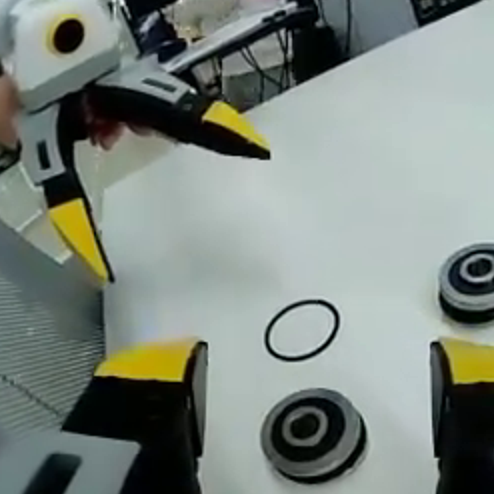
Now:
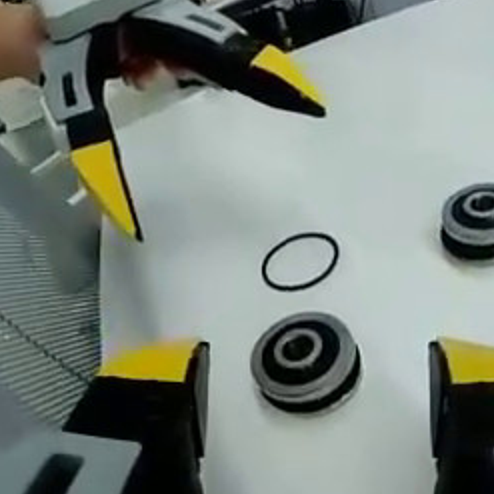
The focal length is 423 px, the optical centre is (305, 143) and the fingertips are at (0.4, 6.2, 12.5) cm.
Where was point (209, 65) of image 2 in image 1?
[166, 122]
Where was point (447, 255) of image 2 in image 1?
[445, 319]
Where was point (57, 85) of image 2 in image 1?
[32, 151]
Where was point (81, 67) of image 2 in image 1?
[52, 133]
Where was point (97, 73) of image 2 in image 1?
[66, 137]
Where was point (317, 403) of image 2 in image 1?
[326, 475]
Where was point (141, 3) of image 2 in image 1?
[101, 71]
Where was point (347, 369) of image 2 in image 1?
[353, 442]
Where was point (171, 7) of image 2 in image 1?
[128, 73]
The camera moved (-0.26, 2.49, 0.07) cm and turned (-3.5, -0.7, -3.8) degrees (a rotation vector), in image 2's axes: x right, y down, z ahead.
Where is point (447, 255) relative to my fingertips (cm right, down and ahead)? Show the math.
In image 1: (445, 319)
Lens distortion: too large to triangulate
Estimated depth ≈ 19.2 cm
Right of the camera ≈ 6.9 cm
Down from the camera ≈ 5.4 cm
From the fingertips = (right, down, depth) − fingertips = (6.9, 5.4, 19.2) − (0.4, 6.2, 12.5) = (6.5, -0.8, 6.7) cm
Would the fingertips close on that exact spot? no
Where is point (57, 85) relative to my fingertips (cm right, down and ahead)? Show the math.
In image 1: (32, 151)
Lens distortion: too large to triangulate
Estimated depth ≈ 19.2 cm
Right of the camera ≈ -12.9 cm
Down from the camera ≈ -3.1 cm
From the fingertips = (right, down, depth) − fingertips = (-12.9, -3.1, 19.2) − (0.4, 6.2, 12.5) = (-13.3, -9.3, 6.7) cm
Would the fingertips close on that exact spot? no
